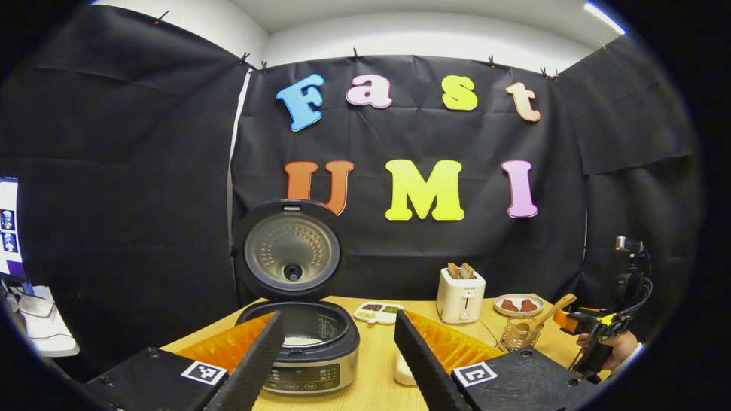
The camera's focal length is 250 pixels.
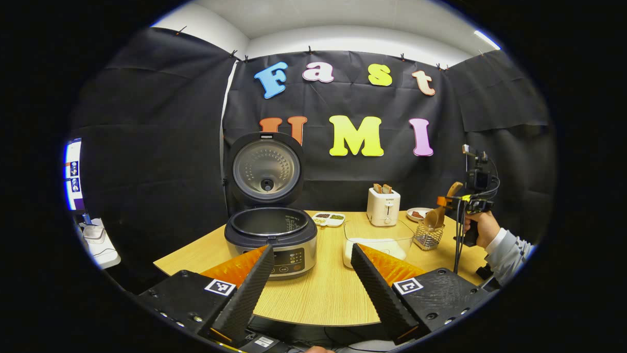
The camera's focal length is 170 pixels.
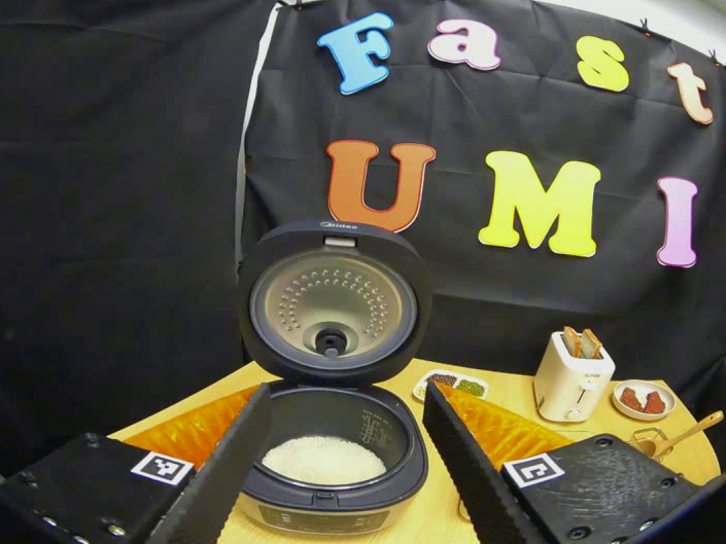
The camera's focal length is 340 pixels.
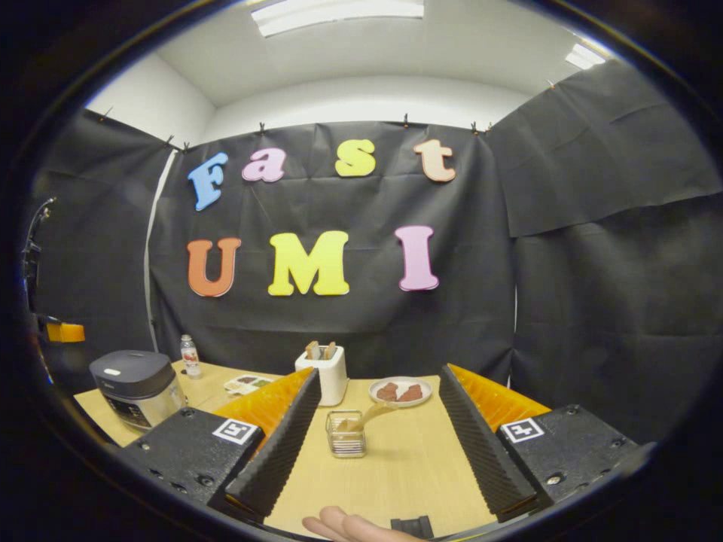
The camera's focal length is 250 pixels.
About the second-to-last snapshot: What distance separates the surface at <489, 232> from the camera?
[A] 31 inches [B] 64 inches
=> A
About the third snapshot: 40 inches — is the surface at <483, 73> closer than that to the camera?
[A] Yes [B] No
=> A
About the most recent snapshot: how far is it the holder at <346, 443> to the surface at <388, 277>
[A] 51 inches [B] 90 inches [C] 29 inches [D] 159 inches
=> C
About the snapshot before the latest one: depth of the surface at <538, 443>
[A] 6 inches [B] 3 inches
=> B
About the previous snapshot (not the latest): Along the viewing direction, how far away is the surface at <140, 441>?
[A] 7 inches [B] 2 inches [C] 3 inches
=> C
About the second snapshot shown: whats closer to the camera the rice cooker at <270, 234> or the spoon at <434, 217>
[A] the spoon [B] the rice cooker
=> B
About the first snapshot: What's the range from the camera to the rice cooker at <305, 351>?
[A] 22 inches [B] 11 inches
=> B
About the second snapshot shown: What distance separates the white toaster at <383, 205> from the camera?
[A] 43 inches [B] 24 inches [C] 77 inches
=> B
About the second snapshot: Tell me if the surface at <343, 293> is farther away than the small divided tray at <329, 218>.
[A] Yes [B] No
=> B
